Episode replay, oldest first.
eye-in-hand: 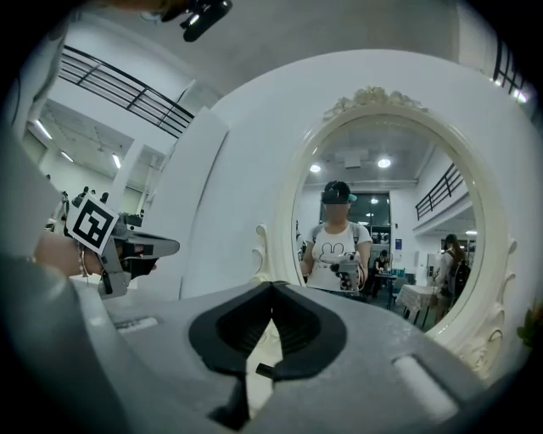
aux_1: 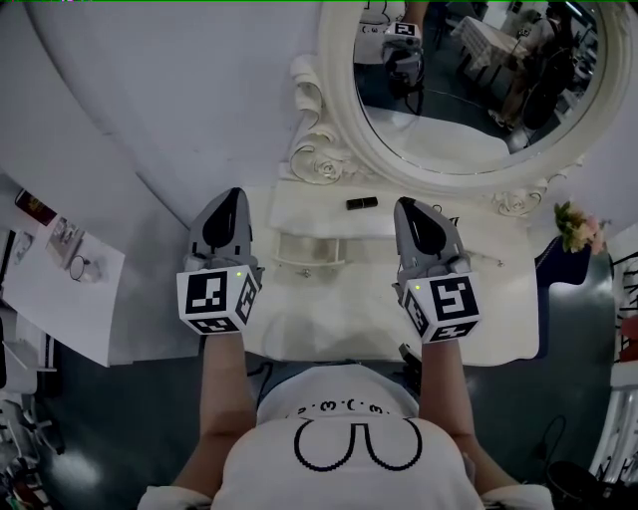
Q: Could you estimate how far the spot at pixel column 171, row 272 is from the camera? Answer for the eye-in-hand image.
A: Approx. 0.579 m.
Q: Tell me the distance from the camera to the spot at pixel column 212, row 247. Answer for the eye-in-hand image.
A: Approx. 0.518 m.
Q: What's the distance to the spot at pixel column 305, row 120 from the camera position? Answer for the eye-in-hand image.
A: Approx. 0.425 m.
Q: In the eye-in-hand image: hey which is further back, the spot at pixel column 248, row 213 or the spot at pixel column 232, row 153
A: The spot at pixel column 232, row 153.
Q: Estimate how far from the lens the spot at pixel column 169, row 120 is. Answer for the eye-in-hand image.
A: Approx. 2.015 m.
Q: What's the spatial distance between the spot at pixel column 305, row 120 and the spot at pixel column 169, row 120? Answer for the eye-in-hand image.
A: Approx. 3.446 m.
